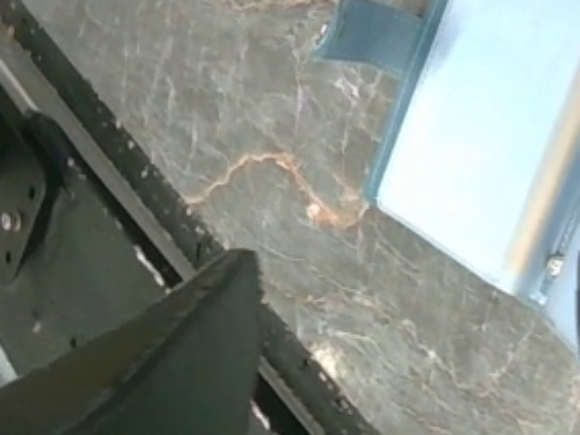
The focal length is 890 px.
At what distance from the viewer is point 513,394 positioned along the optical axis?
0.262 meters

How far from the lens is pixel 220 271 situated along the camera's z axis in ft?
0.428

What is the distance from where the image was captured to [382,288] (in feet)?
0.986

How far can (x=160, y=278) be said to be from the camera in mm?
397

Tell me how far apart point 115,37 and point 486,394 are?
0.255 meters

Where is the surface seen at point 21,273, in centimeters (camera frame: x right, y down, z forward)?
(-13.4, 2.8, 48.1)

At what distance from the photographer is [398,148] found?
28.2 centimetres

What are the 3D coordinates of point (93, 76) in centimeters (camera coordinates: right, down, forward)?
(-9.3, -6.8, 44.3)

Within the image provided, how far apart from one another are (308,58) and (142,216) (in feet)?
0.425

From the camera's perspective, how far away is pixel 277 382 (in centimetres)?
34.6

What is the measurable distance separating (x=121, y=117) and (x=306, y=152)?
127mm

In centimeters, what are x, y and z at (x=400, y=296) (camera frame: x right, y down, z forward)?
(3.8, 2.6, 29.5)

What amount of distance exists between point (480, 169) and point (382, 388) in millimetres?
88

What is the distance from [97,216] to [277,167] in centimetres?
12.5

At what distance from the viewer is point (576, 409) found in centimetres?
24.5

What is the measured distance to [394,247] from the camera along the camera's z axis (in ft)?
0.975

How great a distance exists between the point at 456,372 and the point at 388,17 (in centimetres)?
11.5

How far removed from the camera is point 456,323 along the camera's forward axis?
0.910 feet
